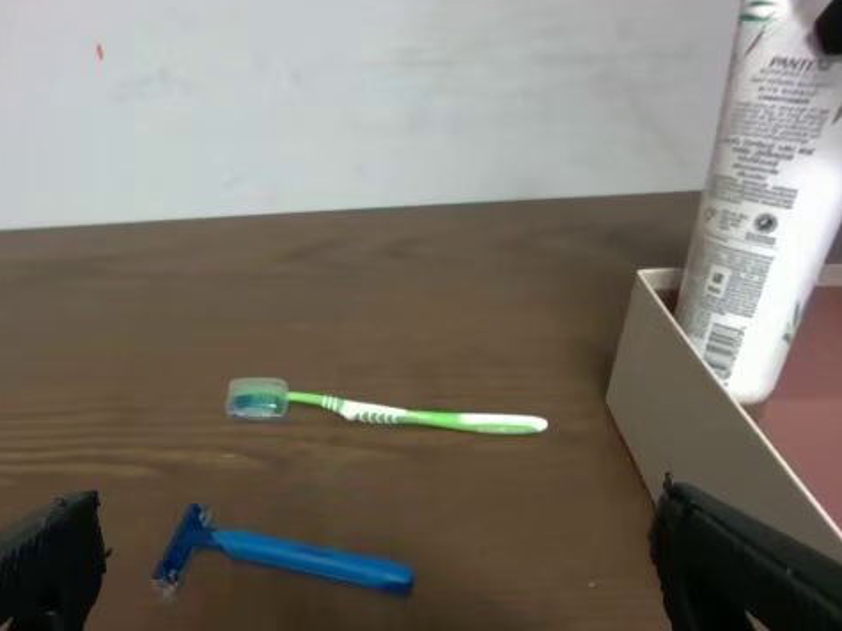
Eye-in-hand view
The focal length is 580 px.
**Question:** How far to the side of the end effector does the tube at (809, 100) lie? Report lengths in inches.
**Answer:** 6.5 inches right

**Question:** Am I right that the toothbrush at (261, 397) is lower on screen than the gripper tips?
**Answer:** No

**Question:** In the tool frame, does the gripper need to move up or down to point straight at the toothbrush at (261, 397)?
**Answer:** Down

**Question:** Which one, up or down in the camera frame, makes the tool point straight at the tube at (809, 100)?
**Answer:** Up

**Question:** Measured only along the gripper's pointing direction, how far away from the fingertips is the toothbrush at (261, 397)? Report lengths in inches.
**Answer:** 8.6 inches

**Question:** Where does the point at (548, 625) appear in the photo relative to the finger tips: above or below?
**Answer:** Below

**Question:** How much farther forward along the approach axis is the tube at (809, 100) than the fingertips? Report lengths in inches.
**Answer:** 6.1 inches

